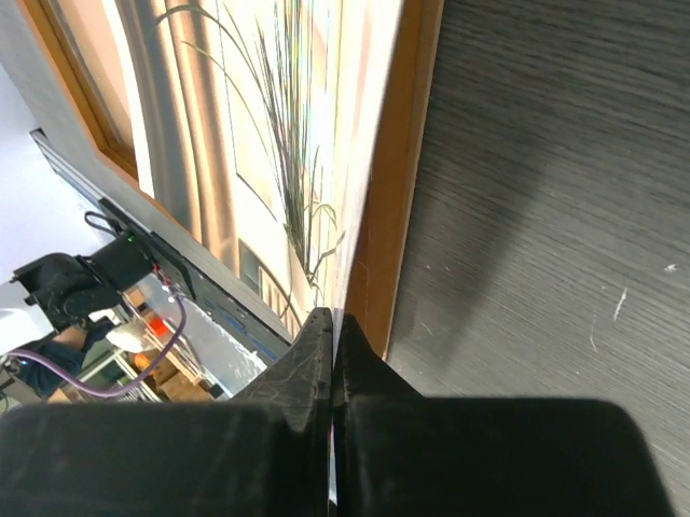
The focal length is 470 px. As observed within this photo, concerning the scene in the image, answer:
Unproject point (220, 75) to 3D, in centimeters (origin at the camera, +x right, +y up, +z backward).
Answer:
(-6.0, 8.8, -22.5)

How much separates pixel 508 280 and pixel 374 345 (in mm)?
128

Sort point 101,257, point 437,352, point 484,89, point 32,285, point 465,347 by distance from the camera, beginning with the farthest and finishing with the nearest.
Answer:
point 101,257
point 32,285
point 437,352
point 465,347
point 484,89

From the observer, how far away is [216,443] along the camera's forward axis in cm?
3.2

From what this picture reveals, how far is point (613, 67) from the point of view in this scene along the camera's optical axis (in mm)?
118

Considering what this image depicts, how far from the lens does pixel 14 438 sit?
0.032 meters

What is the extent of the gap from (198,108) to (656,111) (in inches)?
8.75

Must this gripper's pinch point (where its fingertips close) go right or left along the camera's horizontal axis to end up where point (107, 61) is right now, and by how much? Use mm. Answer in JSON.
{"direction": "left", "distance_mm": 164}

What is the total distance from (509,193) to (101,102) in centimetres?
35.5

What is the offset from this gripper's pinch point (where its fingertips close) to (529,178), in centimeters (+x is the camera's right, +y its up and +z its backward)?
(6.5, 4.7, -0.6)

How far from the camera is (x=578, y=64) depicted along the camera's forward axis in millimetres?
123

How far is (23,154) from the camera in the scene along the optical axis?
0.747 meters

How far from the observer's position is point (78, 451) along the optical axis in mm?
32

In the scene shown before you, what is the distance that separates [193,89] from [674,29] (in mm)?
222

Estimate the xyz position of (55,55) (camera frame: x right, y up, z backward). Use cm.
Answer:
(-22.9, 16.1, -36.6)

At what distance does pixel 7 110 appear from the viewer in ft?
2.289

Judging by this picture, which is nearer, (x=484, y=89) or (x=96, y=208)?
(x=484, y=89)

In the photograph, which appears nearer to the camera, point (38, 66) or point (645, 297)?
point (645, 297)

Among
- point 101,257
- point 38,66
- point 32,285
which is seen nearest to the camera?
point 38,66

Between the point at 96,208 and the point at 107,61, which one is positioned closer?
the point at 107,61

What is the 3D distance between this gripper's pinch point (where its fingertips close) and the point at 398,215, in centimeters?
7.6

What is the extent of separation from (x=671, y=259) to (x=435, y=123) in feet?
0.284

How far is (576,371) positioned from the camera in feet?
0.644

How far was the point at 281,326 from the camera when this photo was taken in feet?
1.462

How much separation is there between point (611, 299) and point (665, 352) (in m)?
0.025

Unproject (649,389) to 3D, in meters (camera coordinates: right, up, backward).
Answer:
(0.115, -0.049, -0.174)

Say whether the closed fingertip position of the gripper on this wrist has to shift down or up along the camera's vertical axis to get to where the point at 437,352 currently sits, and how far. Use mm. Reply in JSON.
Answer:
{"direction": "down", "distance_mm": 35}
